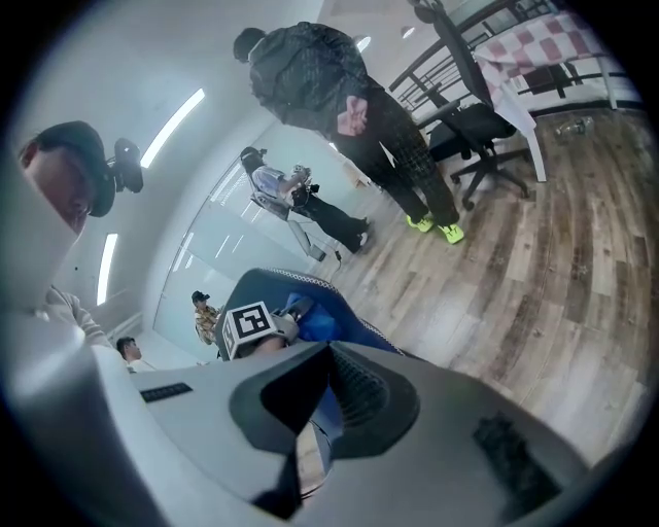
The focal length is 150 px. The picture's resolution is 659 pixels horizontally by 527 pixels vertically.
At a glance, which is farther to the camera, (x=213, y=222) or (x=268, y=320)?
(x=213, y=222)

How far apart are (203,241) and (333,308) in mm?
3042

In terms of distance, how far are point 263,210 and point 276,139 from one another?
139.6cm

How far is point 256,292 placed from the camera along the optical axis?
37.9 cm

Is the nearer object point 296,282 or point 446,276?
point 296,282

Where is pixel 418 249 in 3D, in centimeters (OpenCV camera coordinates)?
(61.4, -11.0, 102.6)

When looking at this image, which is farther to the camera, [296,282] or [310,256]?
[310,256]

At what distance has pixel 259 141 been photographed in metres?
2.253

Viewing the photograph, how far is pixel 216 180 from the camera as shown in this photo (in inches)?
85.47

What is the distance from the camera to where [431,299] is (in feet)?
2.463

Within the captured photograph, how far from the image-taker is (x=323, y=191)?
2759 mm

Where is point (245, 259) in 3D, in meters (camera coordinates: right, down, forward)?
(-1.552, -0.090, 2.559)

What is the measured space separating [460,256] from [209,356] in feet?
14.312

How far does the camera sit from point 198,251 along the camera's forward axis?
89.60 inches

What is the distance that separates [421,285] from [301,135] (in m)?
3.263

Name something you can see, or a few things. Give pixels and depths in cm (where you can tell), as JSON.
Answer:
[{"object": "chair", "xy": [476, 128]}, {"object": "cloth", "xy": [321, 326], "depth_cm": 31.1}]

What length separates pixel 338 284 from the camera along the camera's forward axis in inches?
68.52

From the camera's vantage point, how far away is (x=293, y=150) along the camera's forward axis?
2.468m
